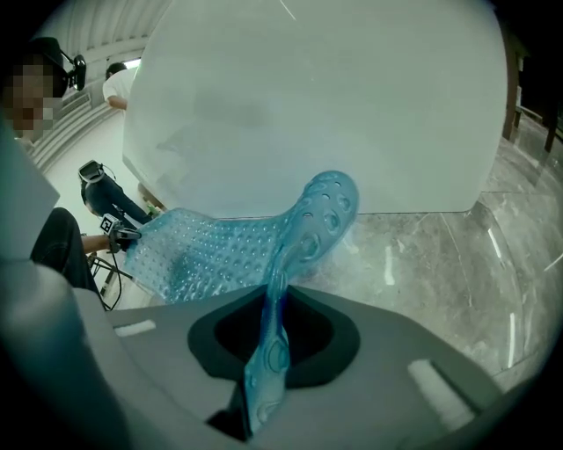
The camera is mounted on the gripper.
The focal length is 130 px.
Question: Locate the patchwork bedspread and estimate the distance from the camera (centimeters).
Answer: This photo doesn't show any patchwork bedspread.

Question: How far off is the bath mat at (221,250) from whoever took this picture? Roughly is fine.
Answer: The depth is 44cm.

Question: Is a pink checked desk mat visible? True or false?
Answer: False.

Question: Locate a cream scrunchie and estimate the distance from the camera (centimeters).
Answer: I can't find the cream scrunchie in this picture.

